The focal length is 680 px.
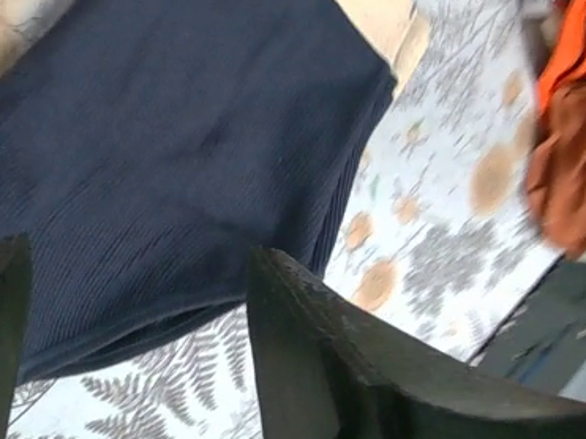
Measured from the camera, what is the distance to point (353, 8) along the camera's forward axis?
0.951 ft

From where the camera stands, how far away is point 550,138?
1.476 feet

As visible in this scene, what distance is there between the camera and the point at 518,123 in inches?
17.17

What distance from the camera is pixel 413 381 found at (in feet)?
0.262

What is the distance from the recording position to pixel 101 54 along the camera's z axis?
0.697 ft

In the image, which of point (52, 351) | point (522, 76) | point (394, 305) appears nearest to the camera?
point (52, 351)

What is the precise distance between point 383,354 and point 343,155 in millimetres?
217

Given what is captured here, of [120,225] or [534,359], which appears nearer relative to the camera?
[120,225]

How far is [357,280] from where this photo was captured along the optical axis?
1.199ft

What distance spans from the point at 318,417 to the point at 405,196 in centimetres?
28.4

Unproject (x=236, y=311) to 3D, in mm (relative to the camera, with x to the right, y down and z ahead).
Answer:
(-27, 41, 309)

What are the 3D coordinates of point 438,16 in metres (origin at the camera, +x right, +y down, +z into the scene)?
(0.070, -0.101, 0.354)

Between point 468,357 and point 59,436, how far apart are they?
292mm

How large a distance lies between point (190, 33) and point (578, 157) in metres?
0.304

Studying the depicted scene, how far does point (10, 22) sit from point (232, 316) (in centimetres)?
16.3

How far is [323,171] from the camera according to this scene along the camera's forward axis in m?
0.297

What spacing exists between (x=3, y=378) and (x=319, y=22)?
0.206m

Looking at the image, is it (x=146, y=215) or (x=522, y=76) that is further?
(x=522, y=76)

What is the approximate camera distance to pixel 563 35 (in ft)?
1.308

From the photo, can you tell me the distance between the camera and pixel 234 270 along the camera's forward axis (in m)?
0.271

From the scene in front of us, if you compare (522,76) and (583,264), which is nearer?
(522,76)

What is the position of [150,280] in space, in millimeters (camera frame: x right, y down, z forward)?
(-54, 23, 253)

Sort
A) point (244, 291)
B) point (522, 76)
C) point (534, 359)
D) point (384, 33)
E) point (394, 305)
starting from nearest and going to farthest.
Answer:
point (244, 291), point (384, 33), point (394, 305), point (522, 76), point (534, 359)
